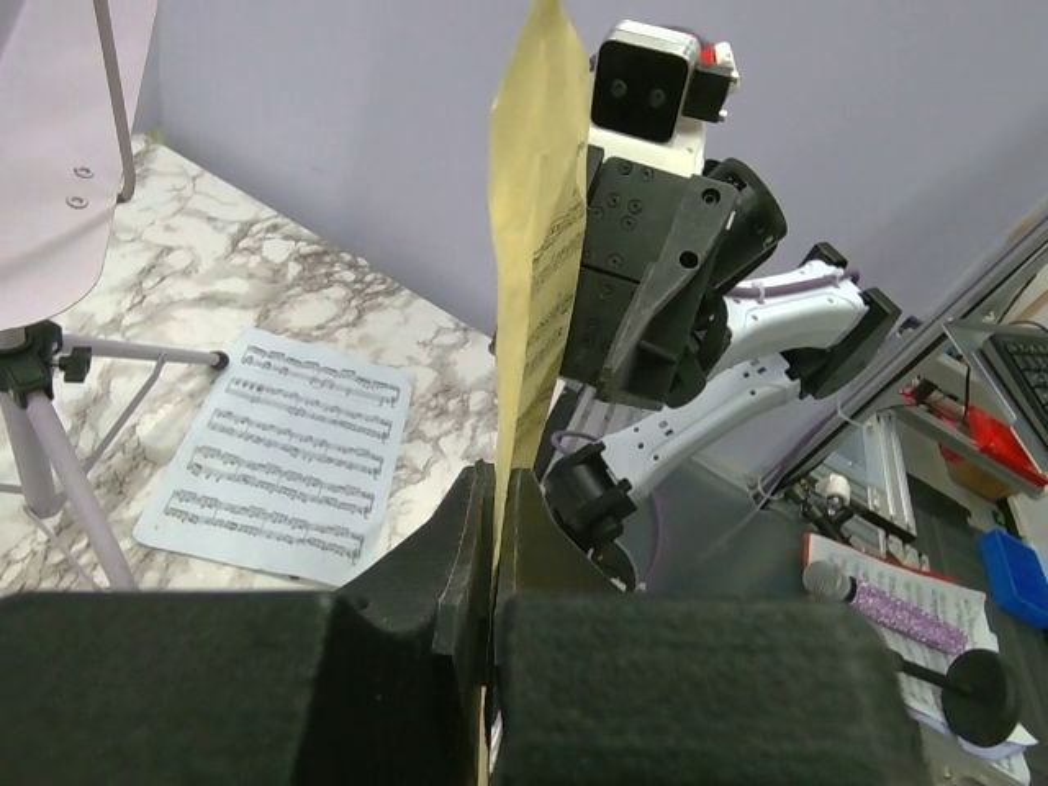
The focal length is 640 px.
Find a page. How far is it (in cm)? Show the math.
Pixel: (279, 478)
Edges: (187, 434), (391, 481)
Span in the image = √((391 − 187)² + (481 − 434)²) = 209 px
Real span ≈ 20.8 cm
Depth = focal length × real span / span in the image = 640 × 20.8 / 209 = 63.7 cm
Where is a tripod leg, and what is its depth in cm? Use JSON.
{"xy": [45, 421], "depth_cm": 37.3}
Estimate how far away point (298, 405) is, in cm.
71.4
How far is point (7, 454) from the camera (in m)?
0.554
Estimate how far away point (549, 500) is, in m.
0.643
